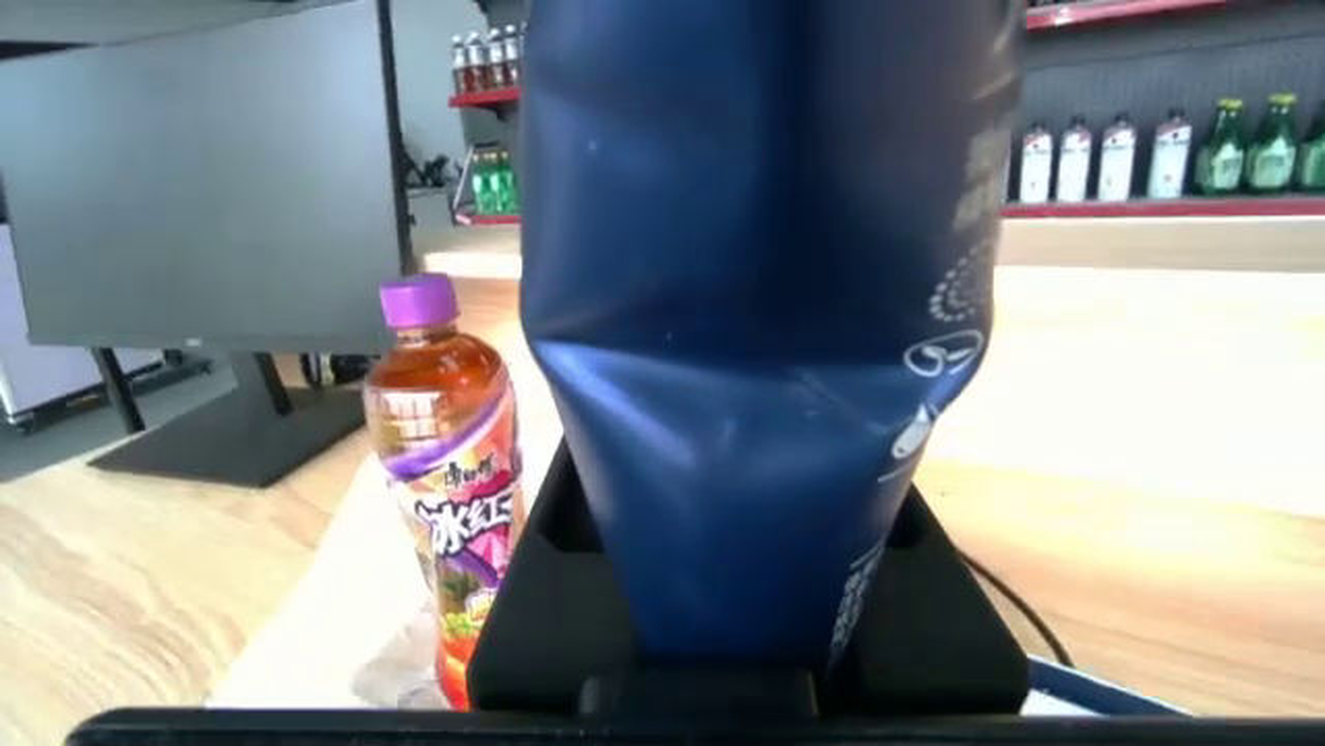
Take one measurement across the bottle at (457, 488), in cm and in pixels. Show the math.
Actual size ≈ 5.4 cm
Endpoints: (398, 501), (518, 476)
Size in the image = √((518 − 398)² + (501 − 476)²) = 123 px
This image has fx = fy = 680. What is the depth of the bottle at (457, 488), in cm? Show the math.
Distance from the camera = focal length × actual size ÷ size in the image = 680 × 5.4 ÷ 123 = 29.9 cm
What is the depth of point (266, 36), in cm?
52.9
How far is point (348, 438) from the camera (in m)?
0.73
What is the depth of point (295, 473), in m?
0.67
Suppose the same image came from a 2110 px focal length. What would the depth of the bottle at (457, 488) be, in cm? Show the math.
Distance from the camera = focal length × actual size ÷ size in the image = 2110 × 5.4 ÷ 123 = 92.6 cm
